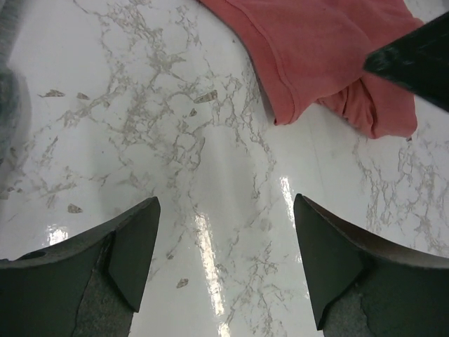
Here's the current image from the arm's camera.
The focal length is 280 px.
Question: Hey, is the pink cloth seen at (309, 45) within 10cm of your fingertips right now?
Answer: No.

